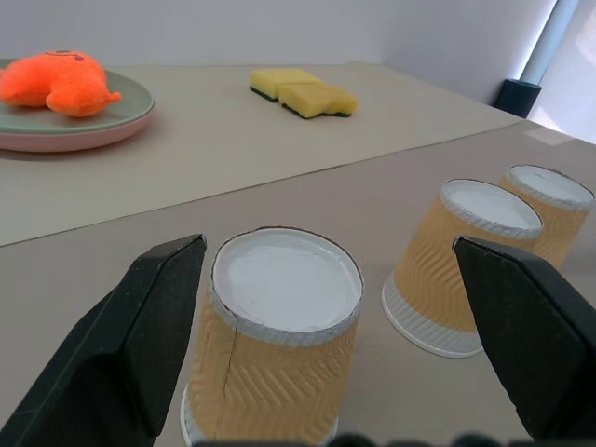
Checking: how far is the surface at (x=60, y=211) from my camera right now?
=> 26.4 cm
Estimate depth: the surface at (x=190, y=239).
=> 9.6 cm
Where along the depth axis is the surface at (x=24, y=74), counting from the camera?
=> 34.7 cm
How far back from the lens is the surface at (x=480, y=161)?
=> 50.0 cm
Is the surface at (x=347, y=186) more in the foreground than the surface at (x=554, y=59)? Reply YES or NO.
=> YES
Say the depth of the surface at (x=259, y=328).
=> 10.7 cm
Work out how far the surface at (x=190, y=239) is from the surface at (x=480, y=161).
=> 49.8 cm
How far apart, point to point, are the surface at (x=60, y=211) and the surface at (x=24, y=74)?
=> 18.2 cm
